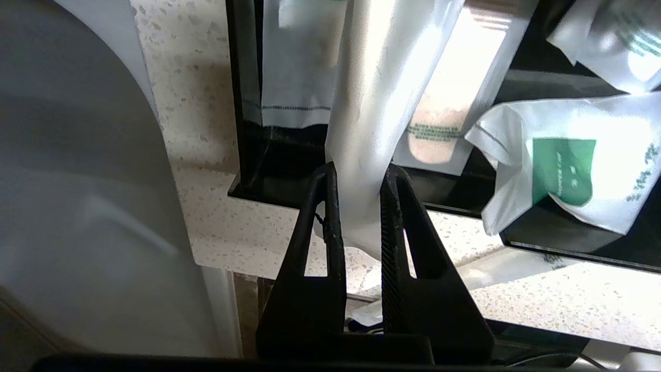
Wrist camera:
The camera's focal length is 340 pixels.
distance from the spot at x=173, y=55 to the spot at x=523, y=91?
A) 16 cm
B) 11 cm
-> A)
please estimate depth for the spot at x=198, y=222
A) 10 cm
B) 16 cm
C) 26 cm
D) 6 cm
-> C)
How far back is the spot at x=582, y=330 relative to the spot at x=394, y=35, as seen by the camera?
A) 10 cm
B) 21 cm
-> B)
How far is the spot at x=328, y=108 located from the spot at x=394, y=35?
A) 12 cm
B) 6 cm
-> B)
